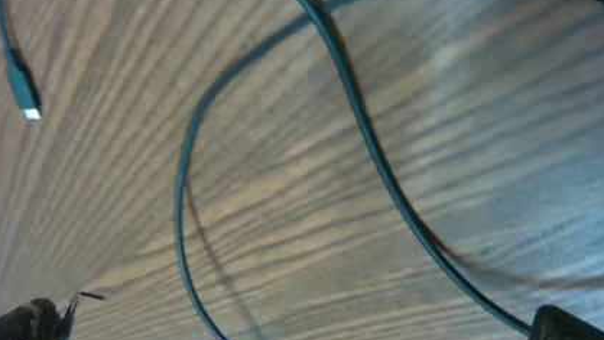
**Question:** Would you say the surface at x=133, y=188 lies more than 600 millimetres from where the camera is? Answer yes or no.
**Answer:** no

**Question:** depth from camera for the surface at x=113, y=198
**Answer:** approx. 28.2 centimetres

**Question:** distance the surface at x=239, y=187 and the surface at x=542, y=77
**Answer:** approx. 14.0 centimetres

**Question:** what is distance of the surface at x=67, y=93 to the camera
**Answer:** approx. 25.9 centimetres

